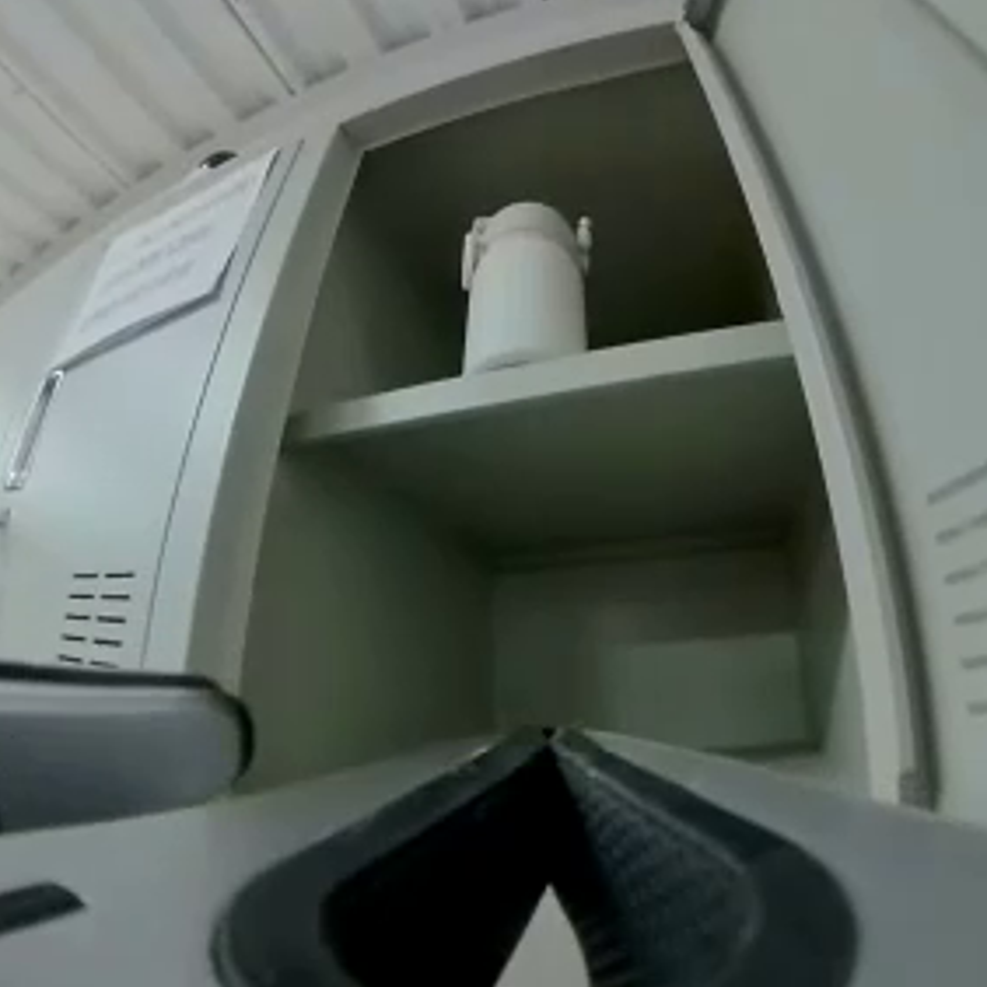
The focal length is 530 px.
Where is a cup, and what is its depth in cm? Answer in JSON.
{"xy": [523, 288], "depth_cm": 27.8}
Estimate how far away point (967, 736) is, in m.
0.10
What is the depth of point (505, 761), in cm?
9.4
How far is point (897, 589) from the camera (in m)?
0.13
